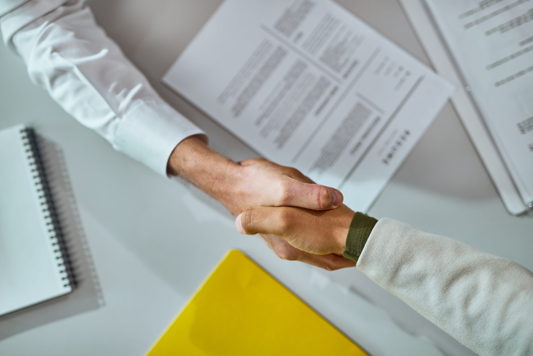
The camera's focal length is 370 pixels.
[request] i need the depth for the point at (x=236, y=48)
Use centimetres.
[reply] 55.0
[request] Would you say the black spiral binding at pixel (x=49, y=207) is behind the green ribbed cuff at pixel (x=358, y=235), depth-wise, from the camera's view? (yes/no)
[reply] yes
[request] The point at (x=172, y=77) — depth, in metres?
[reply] 0.550
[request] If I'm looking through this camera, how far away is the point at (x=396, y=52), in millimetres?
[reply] 555
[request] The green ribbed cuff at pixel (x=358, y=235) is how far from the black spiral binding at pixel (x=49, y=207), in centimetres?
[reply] 42.8
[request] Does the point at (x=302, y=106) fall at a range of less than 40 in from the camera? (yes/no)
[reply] yes
